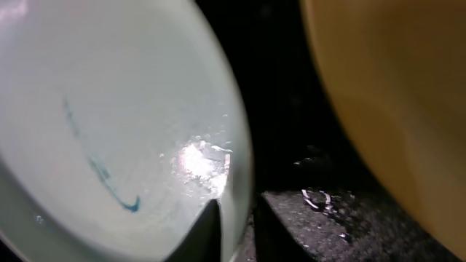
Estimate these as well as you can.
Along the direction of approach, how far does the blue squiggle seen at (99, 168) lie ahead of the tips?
About 2.9 cm

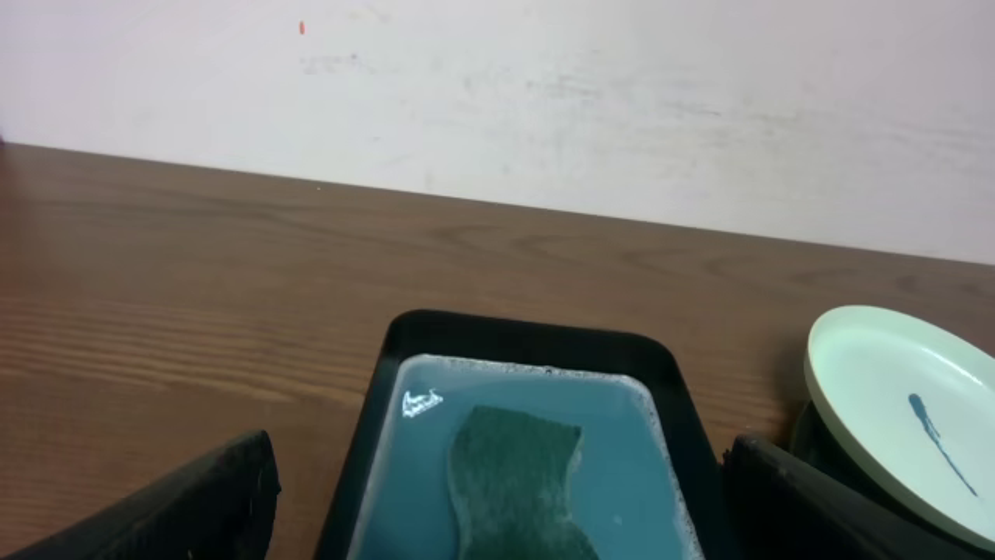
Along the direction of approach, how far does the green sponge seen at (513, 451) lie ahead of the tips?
About 13.2 cm

